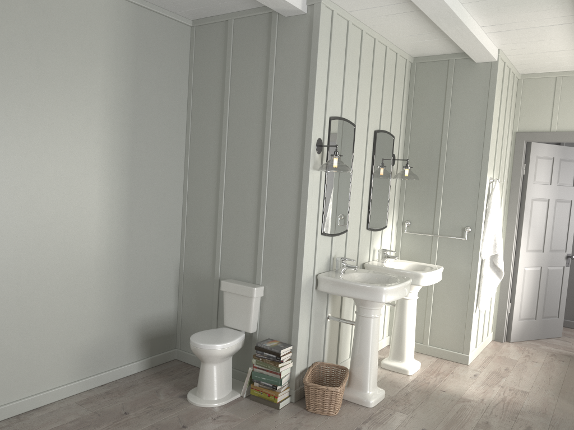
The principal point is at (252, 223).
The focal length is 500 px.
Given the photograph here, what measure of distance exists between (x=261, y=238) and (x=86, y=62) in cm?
168

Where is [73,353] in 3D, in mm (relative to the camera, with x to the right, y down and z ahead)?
(-1219, 893, 3378)

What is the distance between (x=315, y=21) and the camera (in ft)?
10.8

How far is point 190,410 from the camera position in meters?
3.28

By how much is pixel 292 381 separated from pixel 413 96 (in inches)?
113

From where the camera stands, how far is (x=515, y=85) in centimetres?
500

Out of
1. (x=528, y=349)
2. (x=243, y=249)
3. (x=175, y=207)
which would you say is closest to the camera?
(x=243, y=249)

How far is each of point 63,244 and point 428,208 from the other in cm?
322

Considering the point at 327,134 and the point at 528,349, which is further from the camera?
the point at 528,349

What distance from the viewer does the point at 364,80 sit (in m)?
3.91

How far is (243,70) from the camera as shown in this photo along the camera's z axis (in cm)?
367

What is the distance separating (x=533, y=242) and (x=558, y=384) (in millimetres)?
1619

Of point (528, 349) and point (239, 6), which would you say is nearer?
point (239, 6)

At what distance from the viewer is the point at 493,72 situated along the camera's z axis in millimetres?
4262

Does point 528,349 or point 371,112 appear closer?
point 371,112

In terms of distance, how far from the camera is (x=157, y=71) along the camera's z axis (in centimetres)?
373

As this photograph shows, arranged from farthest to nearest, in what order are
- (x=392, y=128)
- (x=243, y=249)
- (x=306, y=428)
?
1. (x=392, y=128)
2. (x=243, y=249)
3. (x=306, y=428)

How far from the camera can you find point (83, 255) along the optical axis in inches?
133

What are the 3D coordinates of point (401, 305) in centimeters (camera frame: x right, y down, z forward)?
(126, 71, 420)

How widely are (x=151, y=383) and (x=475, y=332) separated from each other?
297 cm

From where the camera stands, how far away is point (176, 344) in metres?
4.17

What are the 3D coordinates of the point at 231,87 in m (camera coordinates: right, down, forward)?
(-0.15, -1.02, 3.74)

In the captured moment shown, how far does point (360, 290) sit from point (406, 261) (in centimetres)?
132
